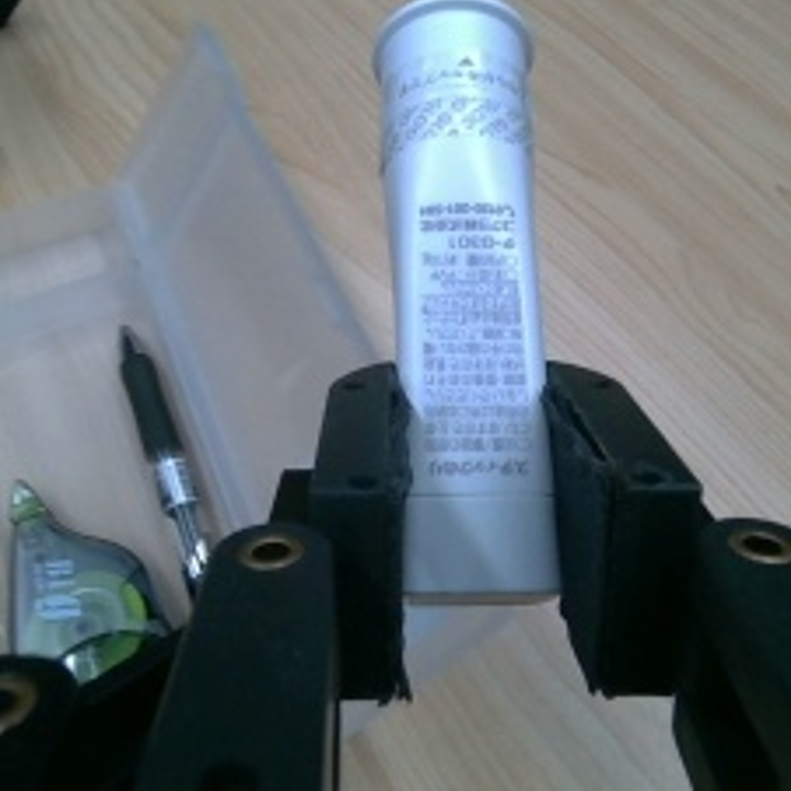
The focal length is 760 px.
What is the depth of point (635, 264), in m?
0.293
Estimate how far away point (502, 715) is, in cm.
20.5
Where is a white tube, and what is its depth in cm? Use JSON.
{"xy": [460, 229], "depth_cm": 10.1}
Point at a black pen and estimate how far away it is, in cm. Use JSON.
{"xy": [141, 376], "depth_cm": 24.6}
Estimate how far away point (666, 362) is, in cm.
27.0
